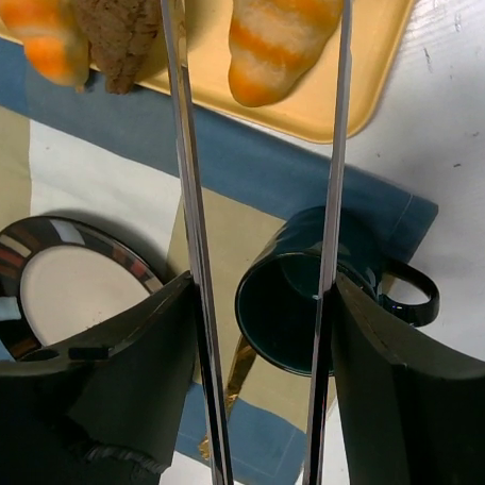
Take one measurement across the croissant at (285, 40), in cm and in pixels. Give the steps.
Physical span ≈ 5.9 cm
Opposite edges: (229, 40), (327, 40)
Span in the image = 327 - 229 = 98 px
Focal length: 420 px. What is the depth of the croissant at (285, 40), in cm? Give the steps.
Distance = focal length · physical span / span in the image = 420 · 5.9 / 98 = 25.3 cm
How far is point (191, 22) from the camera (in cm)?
27.7
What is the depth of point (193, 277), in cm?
14.1
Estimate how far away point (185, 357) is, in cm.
12.8
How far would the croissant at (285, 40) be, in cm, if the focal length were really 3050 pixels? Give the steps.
Distance = focal length · physical span / span in the image = 3050 · 5.9 / 98 = 183.6 cm
